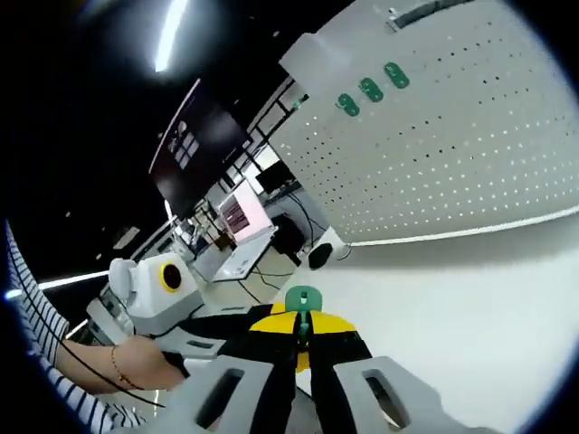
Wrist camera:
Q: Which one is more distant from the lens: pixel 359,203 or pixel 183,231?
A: pixel 183,231
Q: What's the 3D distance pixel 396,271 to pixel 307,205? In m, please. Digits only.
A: 2.21
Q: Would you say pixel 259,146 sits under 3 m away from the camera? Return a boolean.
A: False
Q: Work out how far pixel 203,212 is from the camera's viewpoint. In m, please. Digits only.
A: 3.87
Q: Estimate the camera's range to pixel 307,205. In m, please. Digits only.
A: 2.53
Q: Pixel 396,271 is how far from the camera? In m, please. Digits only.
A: 0.35
